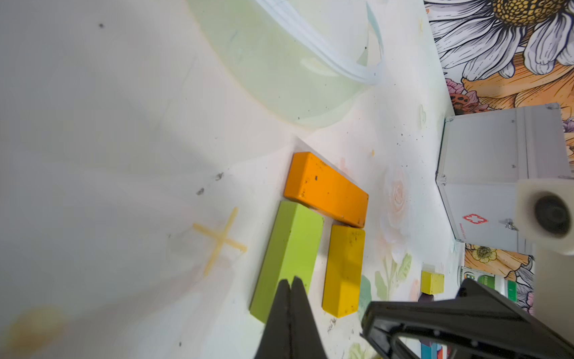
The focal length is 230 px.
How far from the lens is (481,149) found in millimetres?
392

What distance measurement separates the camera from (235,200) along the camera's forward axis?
0.12 meters

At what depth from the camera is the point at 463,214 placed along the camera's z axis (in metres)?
0.46

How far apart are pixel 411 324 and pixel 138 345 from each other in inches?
5.11

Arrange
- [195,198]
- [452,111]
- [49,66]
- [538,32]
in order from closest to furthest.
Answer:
[49,66], [195,198], [538,32], [452,111]

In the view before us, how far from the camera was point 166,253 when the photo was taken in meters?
0.10

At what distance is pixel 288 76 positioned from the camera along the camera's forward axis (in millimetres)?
143

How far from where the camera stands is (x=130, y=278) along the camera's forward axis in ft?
0.29

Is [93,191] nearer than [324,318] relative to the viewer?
Yes

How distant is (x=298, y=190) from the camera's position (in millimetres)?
136

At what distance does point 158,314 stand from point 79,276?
0.03 meters

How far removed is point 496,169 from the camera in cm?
36.2

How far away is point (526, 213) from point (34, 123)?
218 millimetres

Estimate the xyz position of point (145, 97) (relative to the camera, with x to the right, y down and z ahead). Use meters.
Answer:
(-0.056, -0.031, 0.089)

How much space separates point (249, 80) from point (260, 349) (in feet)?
0.37

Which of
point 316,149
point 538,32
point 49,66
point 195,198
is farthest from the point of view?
point 538,32

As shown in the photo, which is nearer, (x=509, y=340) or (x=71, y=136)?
(x=71, y=136)

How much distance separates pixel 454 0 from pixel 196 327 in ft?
1.70

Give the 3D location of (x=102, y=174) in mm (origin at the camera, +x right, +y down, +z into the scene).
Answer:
(-65, -2, 82)

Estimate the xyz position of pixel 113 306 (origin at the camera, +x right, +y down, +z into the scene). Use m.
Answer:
(-0.063, 0.042, 0.086)

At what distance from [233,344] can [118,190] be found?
0.09 m

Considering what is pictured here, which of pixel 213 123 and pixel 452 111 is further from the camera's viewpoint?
pixel 452 111

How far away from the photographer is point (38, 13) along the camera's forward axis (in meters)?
0.07
